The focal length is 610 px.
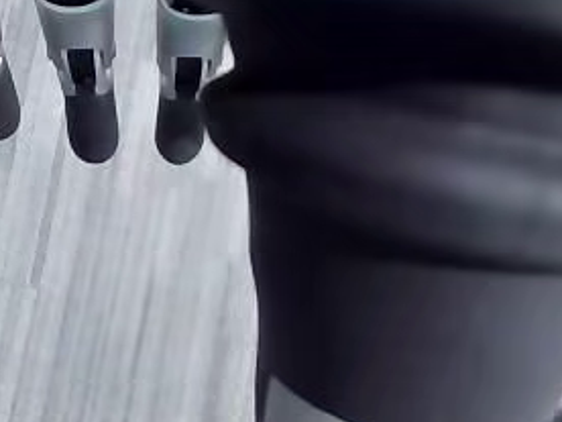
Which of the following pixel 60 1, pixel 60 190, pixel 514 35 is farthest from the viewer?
pixel 60 190

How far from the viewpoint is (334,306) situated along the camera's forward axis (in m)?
0.069

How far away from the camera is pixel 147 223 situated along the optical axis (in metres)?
0.686

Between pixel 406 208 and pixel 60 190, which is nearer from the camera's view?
pixel 406 208

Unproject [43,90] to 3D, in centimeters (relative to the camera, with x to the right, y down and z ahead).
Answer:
(-24.1, -12.2, 60.5)

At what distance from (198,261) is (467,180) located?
2.260 ft

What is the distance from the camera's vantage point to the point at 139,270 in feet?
2.228

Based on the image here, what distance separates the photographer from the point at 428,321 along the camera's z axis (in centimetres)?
6.7

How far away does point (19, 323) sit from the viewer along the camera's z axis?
585 millimetres

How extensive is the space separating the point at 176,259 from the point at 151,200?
0.252 ft

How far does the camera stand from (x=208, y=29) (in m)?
0.133

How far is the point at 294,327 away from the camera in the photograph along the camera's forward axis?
7.3cm

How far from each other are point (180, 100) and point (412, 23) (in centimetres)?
10.7

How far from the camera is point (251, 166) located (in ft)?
0.228

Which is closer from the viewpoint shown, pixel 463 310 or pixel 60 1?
pixel 463 310

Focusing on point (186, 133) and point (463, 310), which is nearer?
point (463, 310)

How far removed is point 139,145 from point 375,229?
2.115 ft

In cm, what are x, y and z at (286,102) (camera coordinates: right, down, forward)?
(0.0, -1.1, 6.4)

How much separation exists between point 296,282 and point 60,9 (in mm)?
92

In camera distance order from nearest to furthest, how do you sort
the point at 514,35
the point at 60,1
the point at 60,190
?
1. the point at 514,35
2. the point at 60,1
3. the point at 60,190

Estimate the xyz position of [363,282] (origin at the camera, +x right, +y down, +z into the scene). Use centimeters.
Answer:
(0.9, 0.8, 6.7)

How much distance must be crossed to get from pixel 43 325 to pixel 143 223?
0.157 m

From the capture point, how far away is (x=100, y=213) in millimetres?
647
